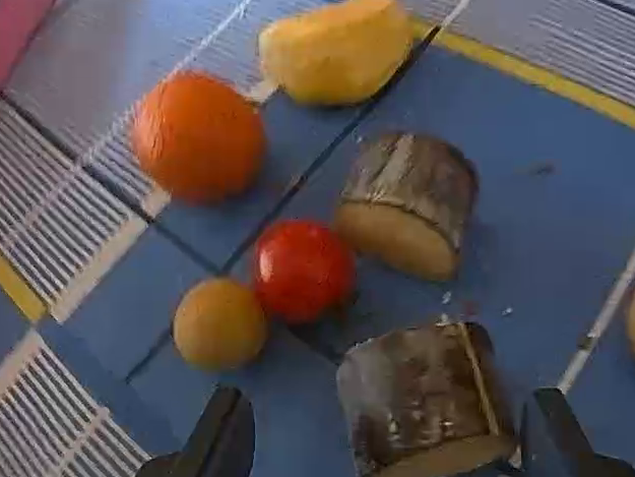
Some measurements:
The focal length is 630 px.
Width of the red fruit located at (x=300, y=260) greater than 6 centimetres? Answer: nope
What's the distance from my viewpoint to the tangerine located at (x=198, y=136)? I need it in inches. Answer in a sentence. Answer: The tangerine located at (x=198, y=136) sits 6 inches from the camera.
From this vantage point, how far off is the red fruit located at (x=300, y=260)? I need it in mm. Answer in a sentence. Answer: The camera is separated from the red fruit located at (x=300, y=260) by 152 millimetres.
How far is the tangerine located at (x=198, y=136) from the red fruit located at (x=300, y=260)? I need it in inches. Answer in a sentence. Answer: From the tangerine located at (x=198, y=136) to the red fruit located at (x=300, y=260) it is 2 inches.
